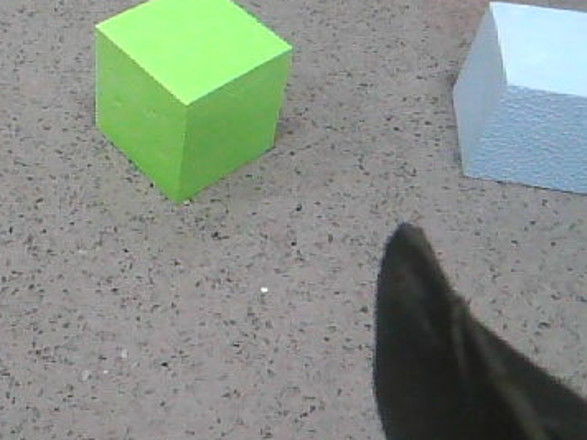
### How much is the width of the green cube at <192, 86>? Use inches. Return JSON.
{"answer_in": 3.6}

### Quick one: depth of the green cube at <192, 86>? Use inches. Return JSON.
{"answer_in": 12.4}

